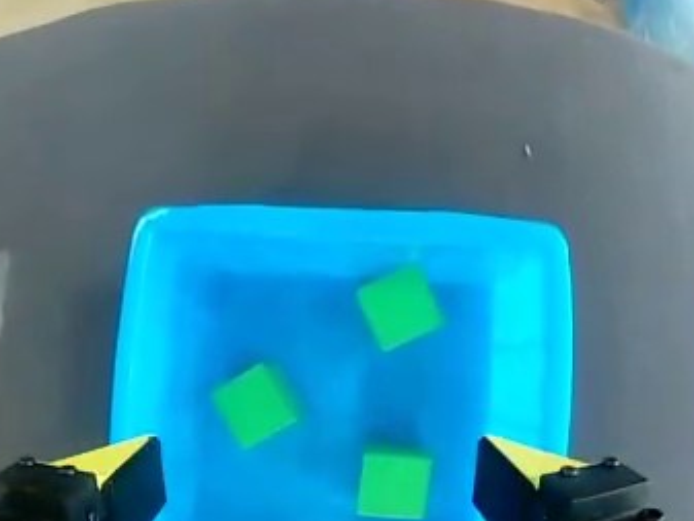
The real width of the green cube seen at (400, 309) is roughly 3.0 cm.
